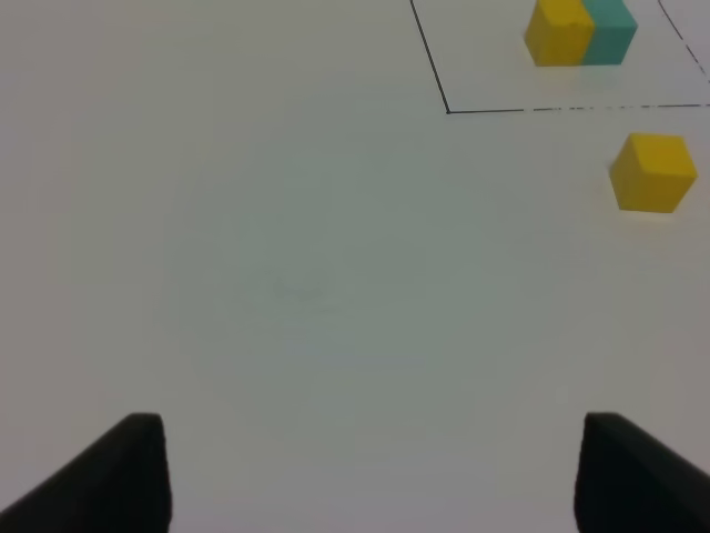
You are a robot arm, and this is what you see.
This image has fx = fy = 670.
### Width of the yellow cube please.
around 2.4 inches

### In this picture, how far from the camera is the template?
around 21.8 inches

